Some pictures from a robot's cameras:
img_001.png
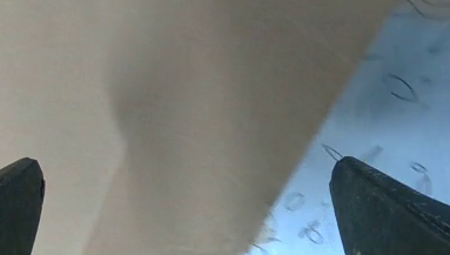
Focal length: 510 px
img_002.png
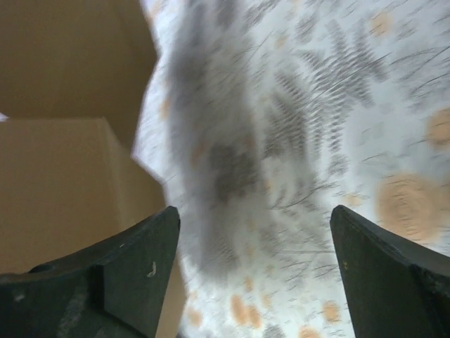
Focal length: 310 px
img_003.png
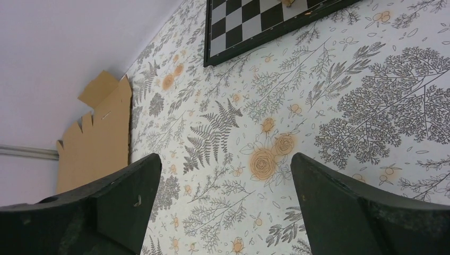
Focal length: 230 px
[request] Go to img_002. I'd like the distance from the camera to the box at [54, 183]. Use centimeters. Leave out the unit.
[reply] 18.4
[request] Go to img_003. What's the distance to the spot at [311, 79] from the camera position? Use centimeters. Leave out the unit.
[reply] 30.5
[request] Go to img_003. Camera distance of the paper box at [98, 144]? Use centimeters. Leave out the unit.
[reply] 68.2
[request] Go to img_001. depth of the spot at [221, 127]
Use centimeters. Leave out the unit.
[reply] 18.7
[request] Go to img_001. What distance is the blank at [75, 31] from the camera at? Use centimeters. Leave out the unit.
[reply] 19.4
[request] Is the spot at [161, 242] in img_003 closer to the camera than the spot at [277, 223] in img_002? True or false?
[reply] False
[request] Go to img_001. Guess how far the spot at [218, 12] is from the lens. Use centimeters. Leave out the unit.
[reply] 17.2
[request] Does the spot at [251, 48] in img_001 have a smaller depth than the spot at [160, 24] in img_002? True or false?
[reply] True
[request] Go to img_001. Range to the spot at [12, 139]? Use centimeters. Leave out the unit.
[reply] 22.5
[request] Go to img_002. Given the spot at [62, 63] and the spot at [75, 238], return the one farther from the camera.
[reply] spot at [62, 63]
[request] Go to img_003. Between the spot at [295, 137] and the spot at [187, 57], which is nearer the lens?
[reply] spot at [295, 137]
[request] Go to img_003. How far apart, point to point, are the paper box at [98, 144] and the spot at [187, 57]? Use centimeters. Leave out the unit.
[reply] 40.7
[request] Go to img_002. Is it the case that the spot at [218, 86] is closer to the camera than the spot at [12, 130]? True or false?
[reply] False
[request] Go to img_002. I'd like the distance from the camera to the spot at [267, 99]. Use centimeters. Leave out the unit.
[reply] 31.0
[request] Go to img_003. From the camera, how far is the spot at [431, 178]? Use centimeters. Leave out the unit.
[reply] 20.8
